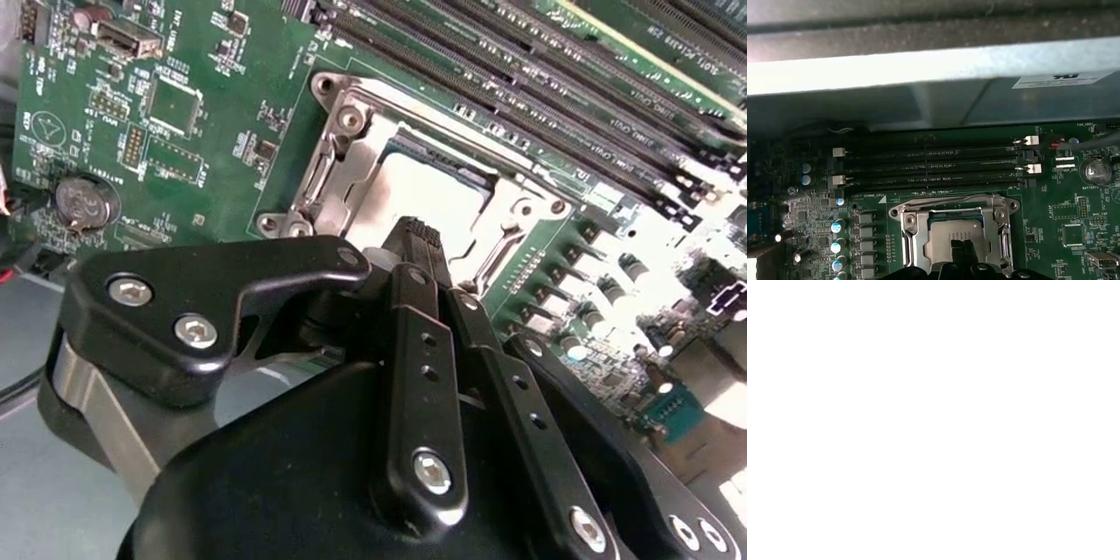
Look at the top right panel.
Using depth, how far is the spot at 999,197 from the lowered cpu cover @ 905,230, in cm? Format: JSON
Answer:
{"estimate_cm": 7.7}
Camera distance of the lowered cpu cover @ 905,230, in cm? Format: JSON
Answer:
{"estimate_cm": 17.6}
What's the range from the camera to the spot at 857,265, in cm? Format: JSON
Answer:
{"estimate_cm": 17.9}
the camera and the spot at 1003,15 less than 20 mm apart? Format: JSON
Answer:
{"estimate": false}
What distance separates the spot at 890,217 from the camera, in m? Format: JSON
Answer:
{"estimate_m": 0.182}
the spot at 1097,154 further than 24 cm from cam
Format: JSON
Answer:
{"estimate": false}
